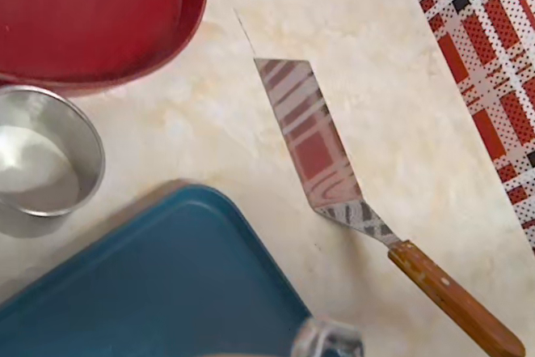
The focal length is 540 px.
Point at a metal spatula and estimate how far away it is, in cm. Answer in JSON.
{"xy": [322, 157], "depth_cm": 48.0}
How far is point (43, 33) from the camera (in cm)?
34.6
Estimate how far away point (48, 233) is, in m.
0.30
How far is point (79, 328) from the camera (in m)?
0.29
